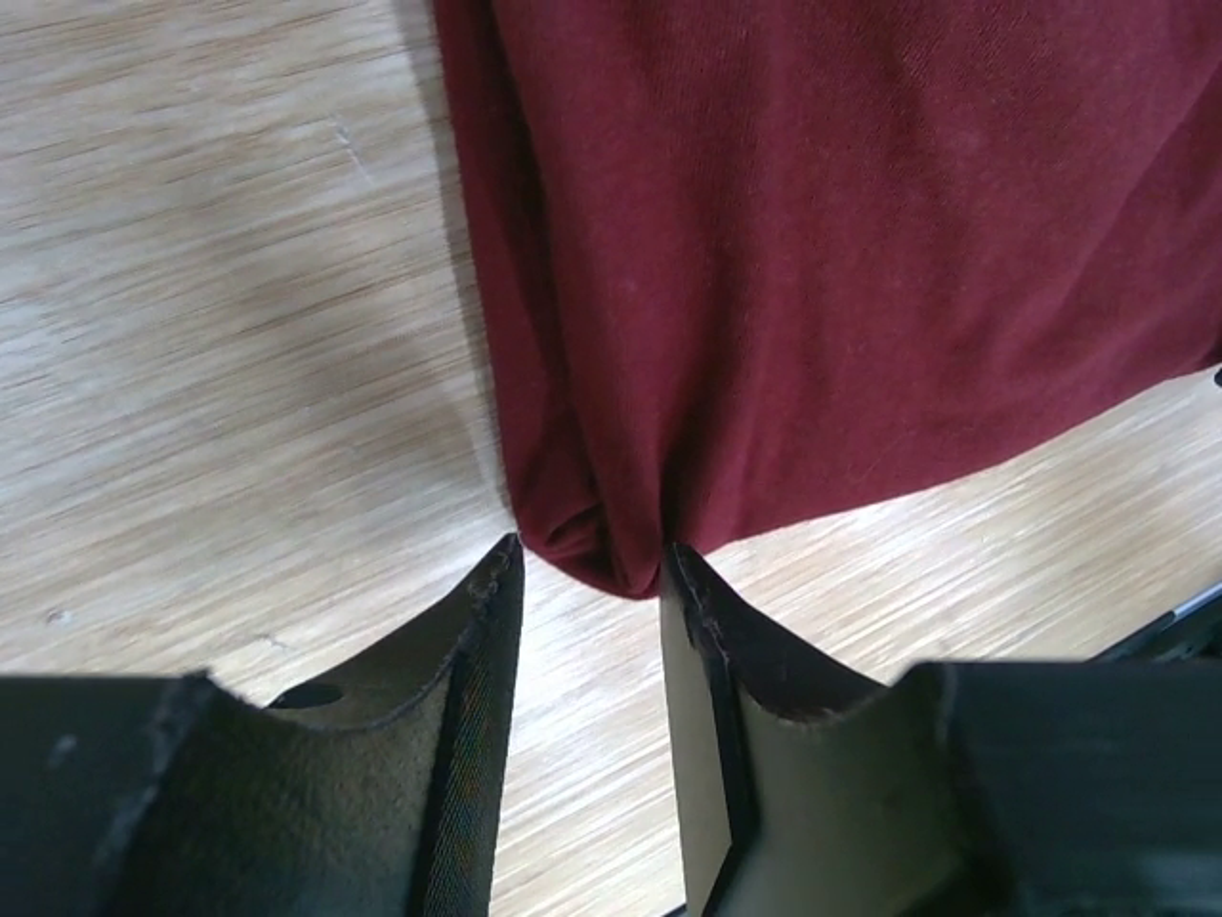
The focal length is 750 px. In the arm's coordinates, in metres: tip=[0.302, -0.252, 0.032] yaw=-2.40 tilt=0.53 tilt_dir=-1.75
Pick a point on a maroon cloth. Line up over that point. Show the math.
Maroon cloth: at (816, 256)
Going straight down, the gripper lands at: (566, 514)
Offset right in the image: about 0.055 m
Offset up in the image: about 0.050 m
Image right, in the arm's axes = (cos(yaw), sin(yaw)) = (cos(-2.40), sin(-2.40)) = (-0.737, -0.675)
Image up, in the arm's axes = (-sin(yaw), cos(yaw)) = (0.675, -0.737)
Move = offset right * image right + offset up * image up = 0.055 * (-0.737, -0.675) + 0.050 * (0.675, -0.737) = (-0.007, -0.074) m
Goal = tip + move = (0.302, -0.252) + (-0.007, -0.074) = (0.295, -0.326) m
Length of the move = sqrt((-0.007)^2 + (-0.074)^2) = 0.074 m
Lined up already (within 0.02 m)? 0.074 >= 0.02, so no
